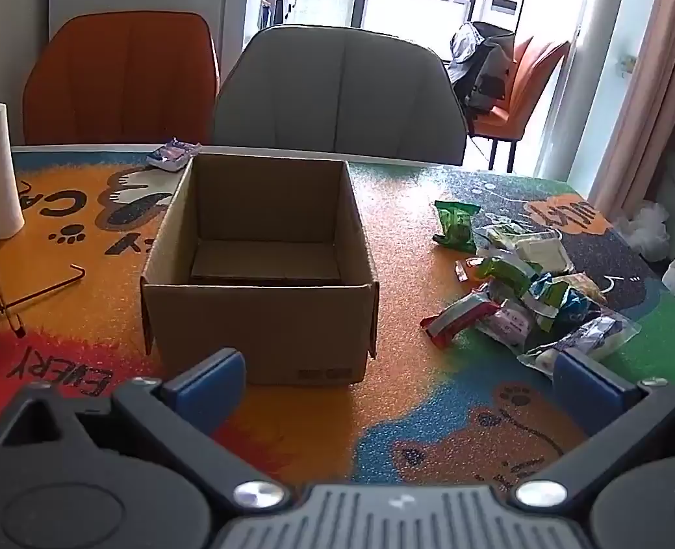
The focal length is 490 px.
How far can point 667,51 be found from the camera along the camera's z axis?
148.7 centimetres

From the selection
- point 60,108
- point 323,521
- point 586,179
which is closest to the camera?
point 323,521

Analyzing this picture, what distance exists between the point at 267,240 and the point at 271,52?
0.483m

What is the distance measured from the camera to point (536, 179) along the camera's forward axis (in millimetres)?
757

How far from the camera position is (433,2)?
2990 millimetres

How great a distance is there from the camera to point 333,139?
913 millimetres

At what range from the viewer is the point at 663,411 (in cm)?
7.4

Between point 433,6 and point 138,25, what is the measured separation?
2.726 m

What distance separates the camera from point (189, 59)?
923mm

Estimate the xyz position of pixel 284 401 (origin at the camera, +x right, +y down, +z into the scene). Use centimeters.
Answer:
(-4.1, 9.5, 35.6)

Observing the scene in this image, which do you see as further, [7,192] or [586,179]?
[586,179]

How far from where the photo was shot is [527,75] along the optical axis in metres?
1.890

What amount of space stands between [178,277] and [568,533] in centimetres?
38.5

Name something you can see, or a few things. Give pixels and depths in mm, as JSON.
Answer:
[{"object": "table", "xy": [303, 427], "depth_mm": 339}, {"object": "box", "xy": [260, 258], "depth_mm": 480}]

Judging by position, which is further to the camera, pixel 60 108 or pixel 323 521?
pixel 60 108

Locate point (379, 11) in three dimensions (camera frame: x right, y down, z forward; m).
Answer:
(0.249, -1.835, 3.034)

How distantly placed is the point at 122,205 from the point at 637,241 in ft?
6.714

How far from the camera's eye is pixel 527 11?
7.322 ft
